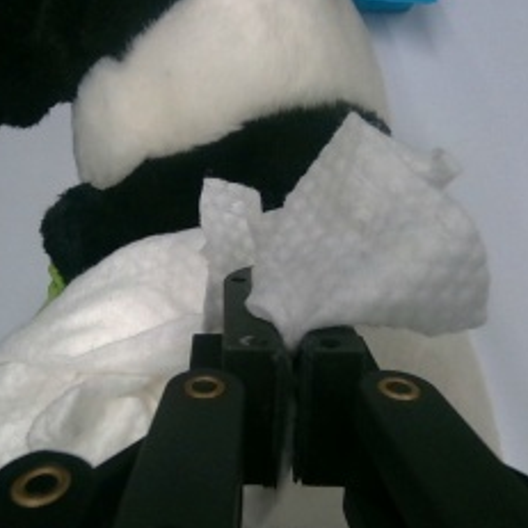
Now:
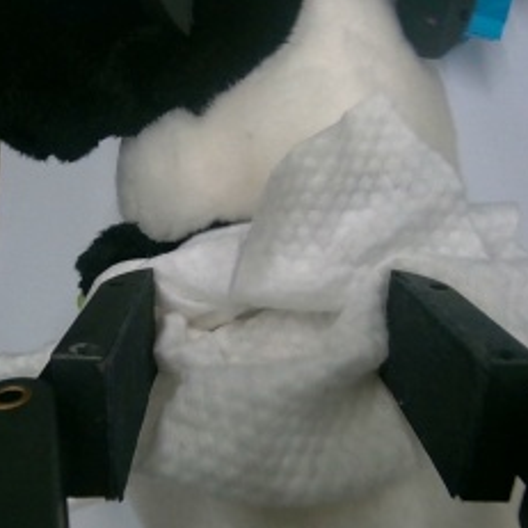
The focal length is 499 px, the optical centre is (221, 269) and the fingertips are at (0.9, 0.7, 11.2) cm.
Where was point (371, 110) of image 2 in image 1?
[275, 42]
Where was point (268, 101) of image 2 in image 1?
[181, 40]
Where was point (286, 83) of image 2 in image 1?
[195, 22]
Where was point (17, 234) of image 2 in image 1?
out of view
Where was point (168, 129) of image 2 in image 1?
[97, 78]
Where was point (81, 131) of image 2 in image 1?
[23, 88]
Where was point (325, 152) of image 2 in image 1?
[236, 83]
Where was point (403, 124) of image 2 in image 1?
[311, 53]
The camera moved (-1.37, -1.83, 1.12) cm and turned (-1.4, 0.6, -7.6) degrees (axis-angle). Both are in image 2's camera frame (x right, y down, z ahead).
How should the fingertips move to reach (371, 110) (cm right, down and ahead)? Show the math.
In image 1: (275, 42)
Lens distortion: small
Corrected for the turn = (275, 42) rotated by (1.4, -0.6, 7.6) degrees = (301, 36)
Parallax in y = 36 - 110 = -74 px
Pixels from centre = 36 - 269 = -233 px
Depth = (focal length * move down - pixels from centre * move ahead) / parallax = (499 * (-1.83) - (-233) * 1.12) / (-74) = (-913.17 - (-260.96)) / (-74) = -652.21 / (-74) = 8.8 cm
Right of the camera = (x - centre x) * depth / focal length = (371 - 221) * 8.8 / 499 = 2.6 cm
Down from the camera = (y - centre y) * depth / focal length = (110 - 269) * 8.8 / 499 = -2.8 cm
Offset = (right, down, depth) - fingertips = (2.6, -2.8, 8.8) - (0.9, 0.7, 11.2) = (1.7, -3.5, -2.4) cm
Between the fingers? no
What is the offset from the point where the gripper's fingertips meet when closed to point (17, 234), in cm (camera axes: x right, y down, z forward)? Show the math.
In image 1: out of view, so can't triangulate
Depth by eye ~ 24.1 cm
Right of the camera = (x - centre x) * depth / focal length = (17 - 221) * 24.1 / 499 = -9.9 cm
Down from the camera = (y - centre y) * depth / focal length = (234 - 269) * 24.1 / 499 = -1.7 cm
Offset = (right, down, depth) - fingertips = (-9.9, -1.7, 24.1) - (0.9, 0.7, 11.2) = (-10.8, -2.4, 12.9) cm
Between the fingers? no
